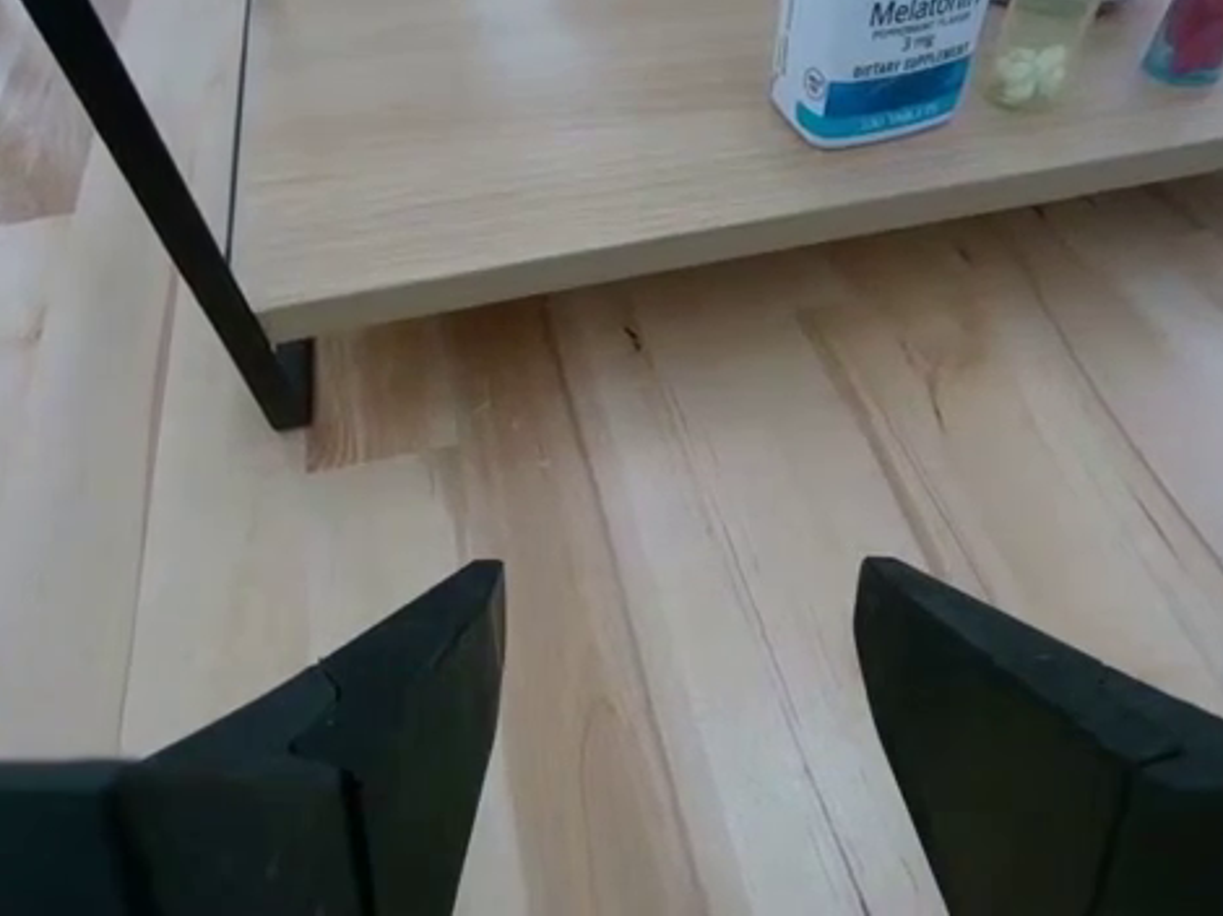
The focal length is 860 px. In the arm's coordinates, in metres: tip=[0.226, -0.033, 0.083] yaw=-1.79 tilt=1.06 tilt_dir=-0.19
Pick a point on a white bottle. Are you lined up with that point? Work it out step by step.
White bottle: pixel (875, 40)
Spot straight below the gripper: (692, 824)
Gap right in the image ≈ 0.056 m
Gap up in the image ≈ 0.164 m
Image right, in the arm's axes = (cos(yaw), sin(yaw)) = (cos(-1.79), sin(-1.79)) = (-0.217, -0.976)
Image up, in the arm's axes = (-sin(yaw), cos(yaw)) = (0.976, -0.217)
Move = gap right · image right + gap up · image up = 0.056 · (-0.217, -0.976) + 0.164 · (0.976, -0.217) = (0.148, -0.090) m
New position = tip + move = (0.226, -0.033) + (0.148, -0.090) = (0.374, -0.123) m
Length of the move = √(0.148² + (-0.090)²) = 0.173 m
Lined up (within 0.02 m)? 0.173 ≥ 0.02, so no
